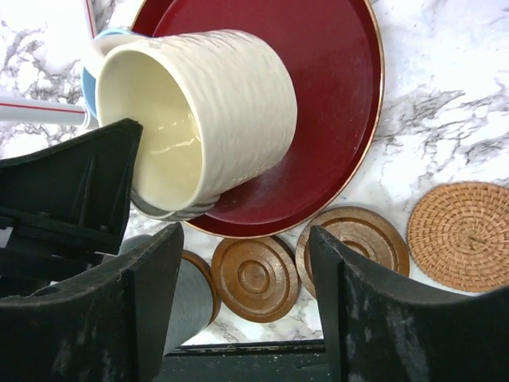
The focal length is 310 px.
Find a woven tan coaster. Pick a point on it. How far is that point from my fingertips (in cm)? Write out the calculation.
Where the fingertips would meet: at (244, 234), depth ≈ 14.9 cm
Woven tan coaster: at (458, 224), depth ≈ 26.8 cm
Ahead = object depth - fingertip depth = 26.8 - 14.9 = 11.9 cm
Right of the fingertips ≈ 18.1 cm
Down from the fingertips ≈ 0.8 cm
Distance = √(ahead² + right² + down²) = √(11.9² + 18.1² + 0.8²) = 21.7 cm
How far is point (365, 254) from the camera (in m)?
0.303
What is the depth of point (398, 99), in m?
0.280
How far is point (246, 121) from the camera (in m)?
0.164
